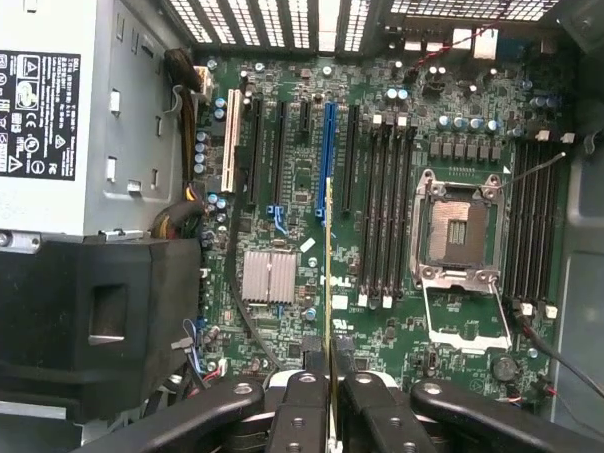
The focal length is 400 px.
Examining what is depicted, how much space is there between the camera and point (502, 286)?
338 millimetres

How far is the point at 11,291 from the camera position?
0.203 m

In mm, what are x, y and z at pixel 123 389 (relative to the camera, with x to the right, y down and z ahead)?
(-103, 94, 227)

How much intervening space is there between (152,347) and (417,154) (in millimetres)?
255

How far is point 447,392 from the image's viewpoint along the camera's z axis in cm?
9.9

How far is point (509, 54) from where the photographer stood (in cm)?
33.1

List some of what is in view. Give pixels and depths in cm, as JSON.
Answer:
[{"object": "motherboard", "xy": [288, 199], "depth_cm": 34.5}, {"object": "open processor socket", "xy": [458, 234], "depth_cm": 33.7}]

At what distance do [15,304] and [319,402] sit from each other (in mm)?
188

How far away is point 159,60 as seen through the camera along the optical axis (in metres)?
0.281

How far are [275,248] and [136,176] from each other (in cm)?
13.2

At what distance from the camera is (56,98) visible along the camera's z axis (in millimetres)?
202

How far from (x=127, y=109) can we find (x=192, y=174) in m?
0.108

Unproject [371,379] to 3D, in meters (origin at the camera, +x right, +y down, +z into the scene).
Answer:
(0.020, 0.044, 0.112)

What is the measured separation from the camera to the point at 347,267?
0.344 metres

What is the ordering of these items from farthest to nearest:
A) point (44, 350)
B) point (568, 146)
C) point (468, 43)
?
point (568, 146) → point (468, 43) → point (44, 350)

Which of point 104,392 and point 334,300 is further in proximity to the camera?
point 334,300

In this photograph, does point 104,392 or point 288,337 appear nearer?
point 104,392

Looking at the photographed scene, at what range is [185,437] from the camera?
83mm
